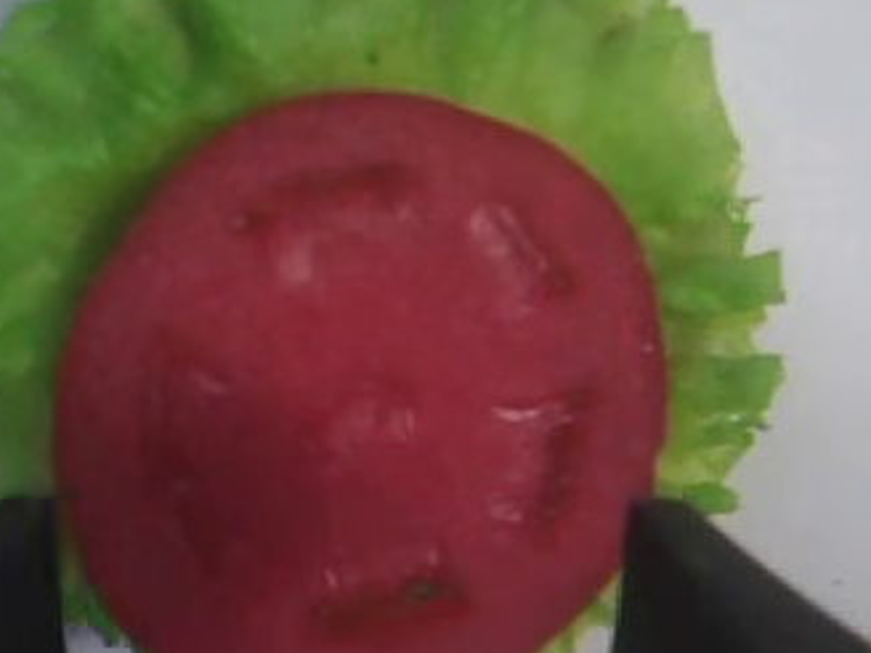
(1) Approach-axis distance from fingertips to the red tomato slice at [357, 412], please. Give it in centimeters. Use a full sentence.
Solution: Depth-wise, along the approach, the red tomato slice at [357, 412] lies in front of the fingers by 3.8 cm.
